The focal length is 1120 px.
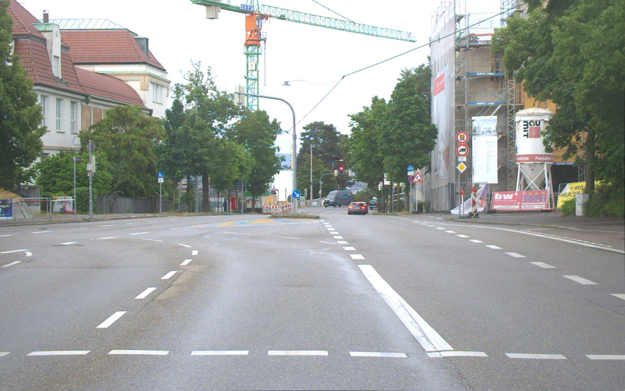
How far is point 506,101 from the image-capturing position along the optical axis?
75.2 metres

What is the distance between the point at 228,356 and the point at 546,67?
39.0 meters

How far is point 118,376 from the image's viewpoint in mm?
8687

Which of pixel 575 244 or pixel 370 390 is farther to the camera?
pixel 575 244

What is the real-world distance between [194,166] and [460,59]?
19.9 m

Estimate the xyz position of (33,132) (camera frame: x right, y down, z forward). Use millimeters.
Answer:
(-14845, -3141, 59697)

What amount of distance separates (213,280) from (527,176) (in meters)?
61.3

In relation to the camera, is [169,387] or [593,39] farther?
[593,39]

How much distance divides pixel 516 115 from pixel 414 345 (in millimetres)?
65465

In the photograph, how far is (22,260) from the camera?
22009 millimetres

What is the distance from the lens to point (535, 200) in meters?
69.9

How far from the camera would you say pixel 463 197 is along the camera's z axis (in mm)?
75495

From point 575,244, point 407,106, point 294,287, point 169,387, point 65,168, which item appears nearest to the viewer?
point 169,387

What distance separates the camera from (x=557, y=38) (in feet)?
158

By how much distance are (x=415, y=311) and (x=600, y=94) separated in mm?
27290

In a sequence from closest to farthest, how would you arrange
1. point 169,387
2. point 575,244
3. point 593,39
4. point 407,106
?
1. point 169,387
2. point 575,244
3. point 593,39
4. point 407,106

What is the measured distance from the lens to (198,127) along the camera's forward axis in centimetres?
7805

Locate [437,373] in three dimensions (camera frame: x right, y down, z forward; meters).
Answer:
(1.03, 1.45, 8.99)

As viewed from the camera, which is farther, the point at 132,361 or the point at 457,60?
the point at 457,60

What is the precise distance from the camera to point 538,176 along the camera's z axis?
71.1m

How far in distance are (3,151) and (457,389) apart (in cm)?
5740

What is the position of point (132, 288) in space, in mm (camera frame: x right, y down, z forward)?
(-2555, 1386, 16021)

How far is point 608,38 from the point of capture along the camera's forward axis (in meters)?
38.0
